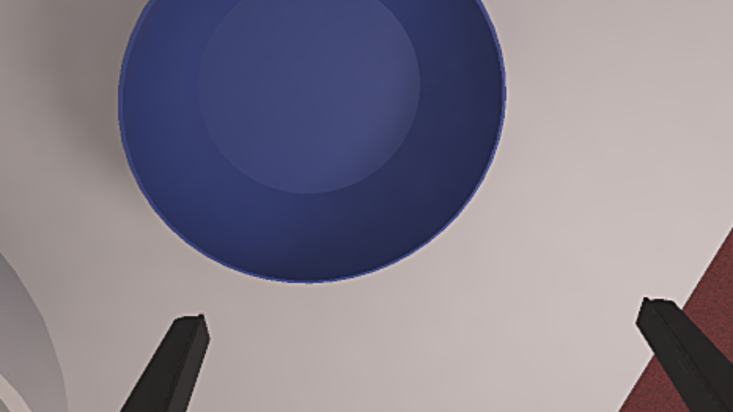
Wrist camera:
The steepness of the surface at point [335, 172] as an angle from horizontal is 0 deg.
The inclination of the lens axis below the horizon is 58 deg.
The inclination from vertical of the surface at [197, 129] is 47 deg.
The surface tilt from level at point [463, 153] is 68 deg.
